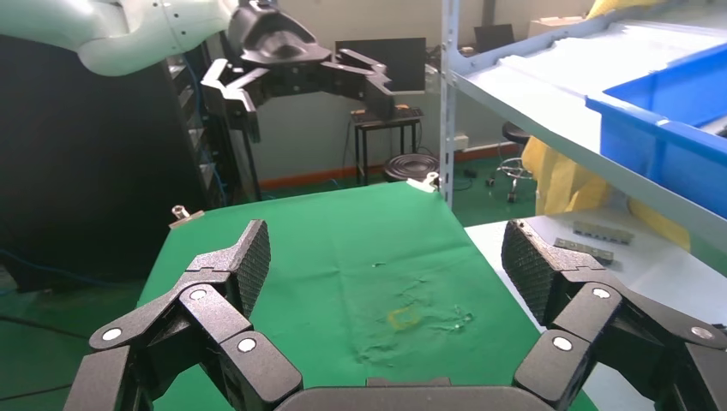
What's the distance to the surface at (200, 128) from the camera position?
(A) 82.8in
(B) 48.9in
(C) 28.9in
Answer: (A) 82.8in
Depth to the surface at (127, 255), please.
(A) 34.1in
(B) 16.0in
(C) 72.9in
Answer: (C) 72.9in
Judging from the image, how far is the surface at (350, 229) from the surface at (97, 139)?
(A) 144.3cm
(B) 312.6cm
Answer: (A) 144.3cm
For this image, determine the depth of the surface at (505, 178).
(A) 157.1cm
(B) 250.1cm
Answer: (B) 250.1cm
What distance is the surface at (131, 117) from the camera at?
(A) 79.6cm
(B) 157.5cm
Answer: (B) 157.5cm
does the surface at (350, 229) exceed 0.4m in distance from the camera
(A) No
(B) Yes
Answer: (B) Yes
